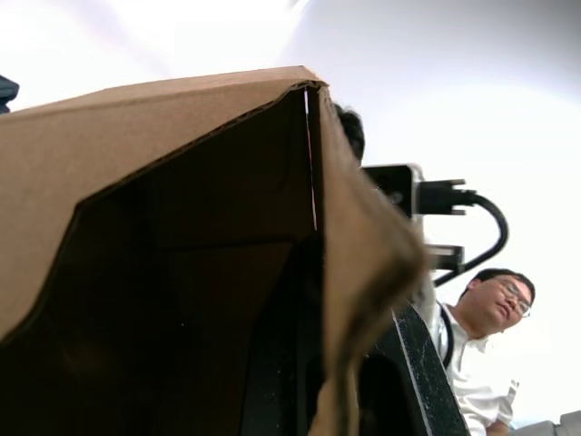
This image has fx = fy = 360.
Depth estimate for point <418, 328>, please. (Unit: inches) Answer: 2.6 inches.
distance from camera to point <271, 296>? (Unit: inches) Answer: 2.9 inches.
Camera distance of point <353, 296>? (Unit: inches) Answer: 2.3 inches.
What's the camera depth reading for point <398, 328>? (Unit: inches) Answer: 2.6 inches.
Distance of point <411, 243> from the lens? (Unit: inches) Answer: 2.1 inches.
